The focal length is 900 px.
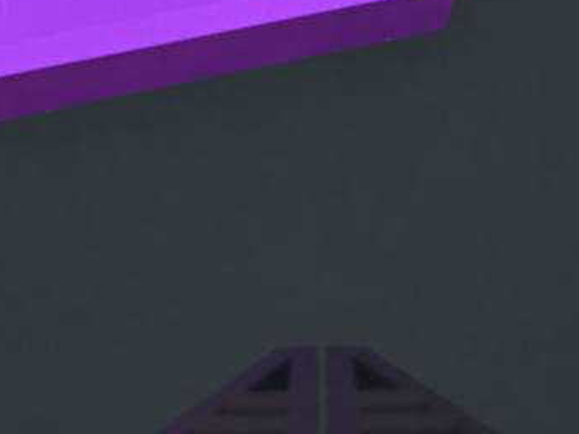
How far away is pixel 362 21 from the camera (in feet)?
0.59

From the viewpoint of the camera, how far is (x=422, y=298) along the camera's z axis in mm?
172

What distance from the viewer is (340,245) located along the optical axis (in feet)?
0.57

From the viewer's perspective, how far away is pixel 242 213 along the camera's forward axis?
0.18m

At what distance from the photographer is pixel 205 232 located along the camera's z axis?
0.17 metres

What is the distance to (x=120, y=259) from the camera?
17.3 cm

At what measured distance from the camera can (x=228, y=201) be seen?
17.7 centimetres

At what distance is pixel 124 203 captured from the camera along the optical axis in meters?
0.18
